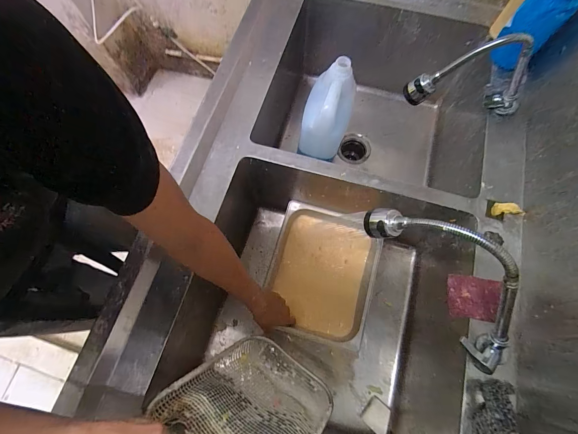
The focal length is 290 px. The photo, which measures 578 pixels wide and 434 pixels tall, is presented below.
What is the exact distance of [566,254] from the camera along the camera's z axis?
45.8 centimetres

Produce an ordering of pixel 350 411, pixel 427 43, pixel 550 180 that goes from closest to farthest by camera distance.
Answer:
pixel 550 180 < pixel 350 411 < pixel 427 43

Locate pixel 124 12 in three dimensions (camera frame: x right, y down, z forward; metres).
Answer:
(-0.908, -1.124, 1.577)

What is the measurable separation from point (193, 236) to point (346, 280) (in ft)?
1.67

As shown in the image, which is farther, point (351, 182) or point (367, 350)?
point (367, 350)

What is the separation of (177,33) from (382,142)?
1379 mm

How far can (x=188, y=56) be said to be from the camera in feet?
5.60

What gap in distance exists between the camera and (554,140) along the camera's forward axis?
0.56m

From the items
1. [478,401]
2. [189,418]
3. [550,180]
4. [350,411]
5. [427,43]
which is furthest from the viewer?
[427,43]

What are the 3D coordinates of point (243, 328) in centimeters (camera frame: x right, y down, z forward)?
(-12.6, 30.8, 79.1)

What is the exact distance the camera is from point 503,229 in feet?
1.87

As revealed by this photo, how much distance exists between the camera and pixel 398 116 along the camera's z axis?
1.02 metres

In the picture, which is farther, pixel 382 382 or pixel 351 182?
pixel 382 382

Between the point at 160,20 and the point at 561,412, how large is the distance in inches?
82.01

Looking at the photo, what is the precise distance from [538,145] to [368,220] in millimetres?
427

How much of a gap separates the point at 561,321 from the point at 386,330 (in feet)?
1.35

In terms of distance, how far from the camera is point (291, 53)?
1.05 m

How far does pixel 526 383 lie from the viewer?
0.46 m

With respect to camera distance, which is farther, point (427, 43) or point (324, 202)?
point (427, 43)

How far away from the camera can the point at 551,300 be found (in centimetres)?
45.5

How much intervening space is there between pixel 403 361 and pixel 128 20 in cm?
209.4

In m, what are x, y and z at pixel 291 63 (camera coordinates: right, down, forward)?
(0.010, -0.578, 1.077)

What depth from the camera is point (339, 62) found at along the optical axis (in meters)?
0.69
